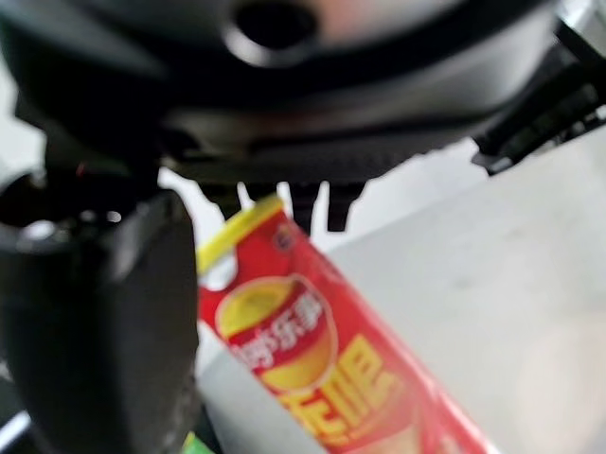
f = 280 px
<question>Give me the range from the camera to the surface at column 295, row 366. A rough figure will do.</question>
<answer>4 in.</answer>
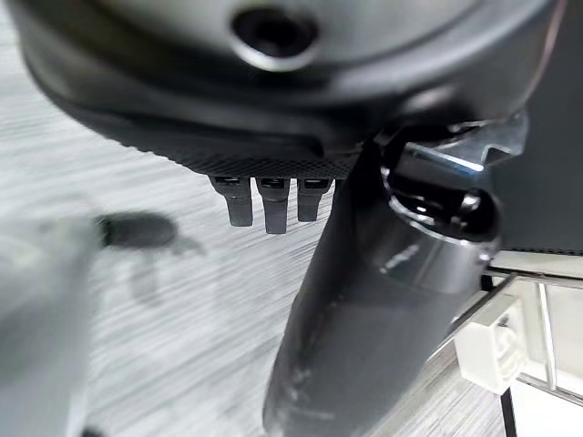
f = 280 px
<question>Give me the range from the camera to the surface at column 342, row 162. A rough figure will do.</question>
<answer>3 in.</answer>
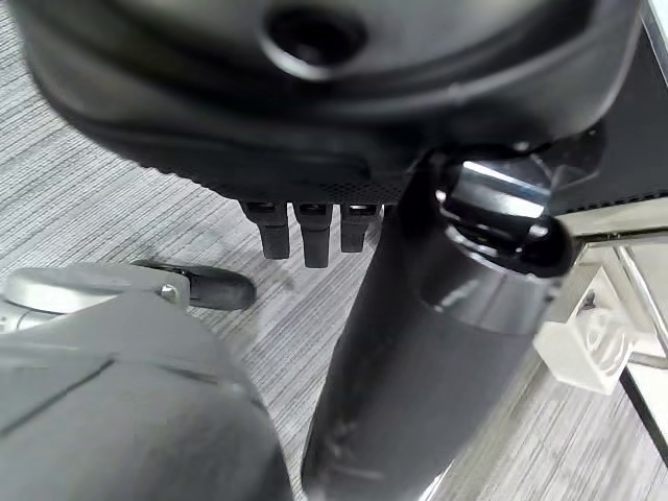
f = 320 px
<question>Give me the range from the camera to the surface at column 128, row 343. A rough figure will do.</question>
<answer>7 in.</answer>
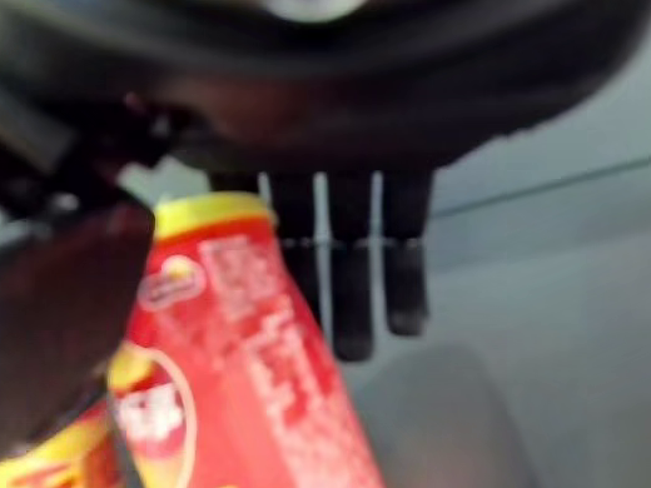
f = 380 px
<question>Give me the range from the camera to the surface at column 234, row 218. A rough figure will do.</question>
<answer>3 in.</answer>
